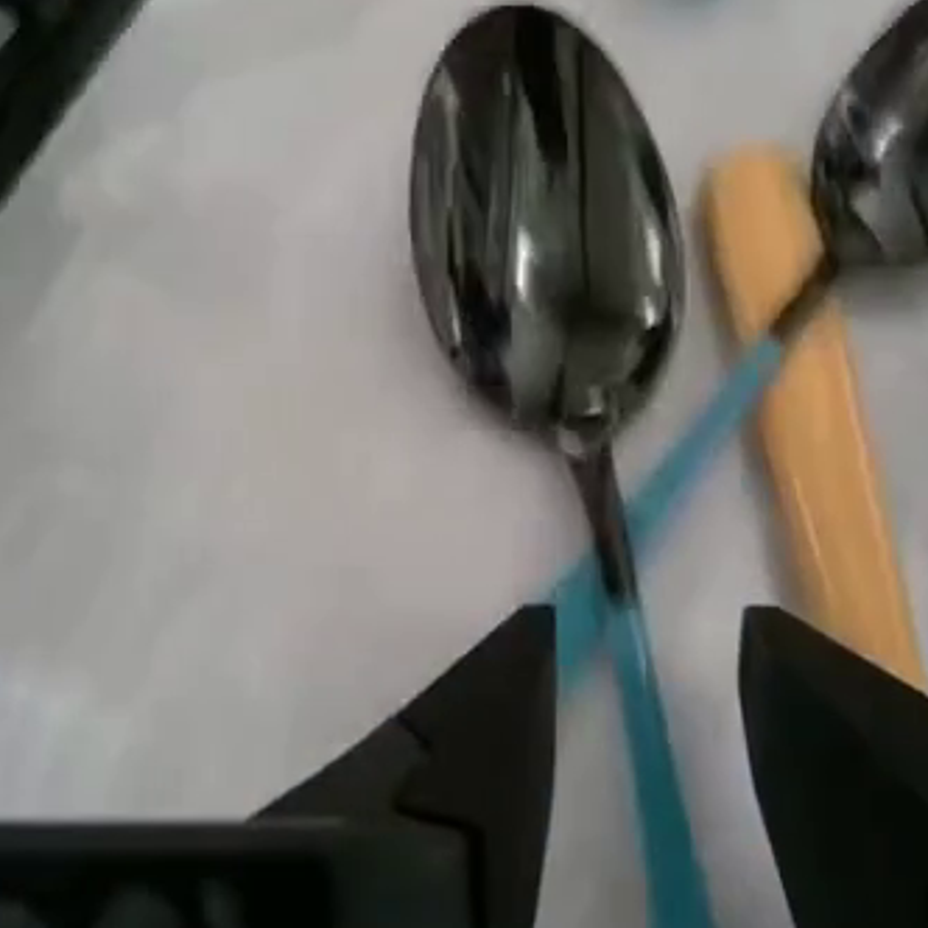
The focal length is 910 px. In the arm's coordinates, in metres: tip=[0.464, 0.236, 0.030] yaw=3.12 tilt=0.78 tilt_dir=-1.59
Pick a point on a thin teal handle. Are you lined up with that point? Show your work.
Thin teal handle: at (658, 739)
Spot straight below the gripper: (642, 679)
Gap right in the image ≈ 0.002 m
Gap up in the image ≈ -0.008 m
Image right, in the arm's axes = (cos(yaw), sin(yaw)) = (cos(3.12), sin(3.12)) = (-1.000, 0.022)
Image up, in the arm's axes = (-sin(yaw), cos(yaw)) = (-0.022, -1.000)
Move = gap right · image right + gap up · image up = 0.002 · (-1.000, 0.022) + (-0.008) · (-0.022, -1.000) = (-0.002, 0.008) m
New position = tip + move = (0.464, 0.236) + (-0.002, 0.008) = (0.462, 0.244) m
Length of the move = √((-0.002)² + 0.008²) = 0.008 m
Lined up (within 0.02 m)? 0.008 < 0.02, so yes
